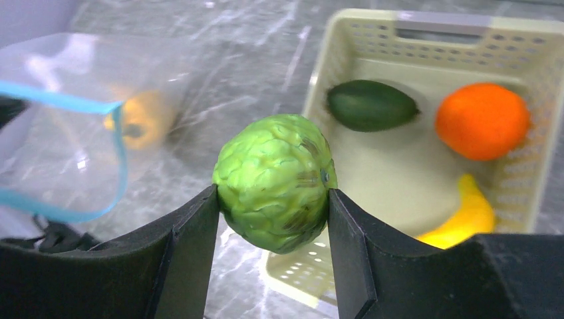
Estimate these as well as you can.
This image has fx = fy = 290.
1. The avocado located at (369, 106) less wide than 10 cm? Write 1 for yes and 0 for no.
1
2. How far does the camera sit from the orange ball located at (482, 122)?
The camera is 25.0 cm from the orange ball located at (482, 122).
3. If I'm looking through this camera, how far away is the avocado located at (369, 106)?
I'd estimate 30.1 cm.
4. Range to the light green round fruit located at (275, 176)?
Looks like 12.5 cm.
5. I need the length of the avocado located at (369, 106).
Around 9.6 cm long.
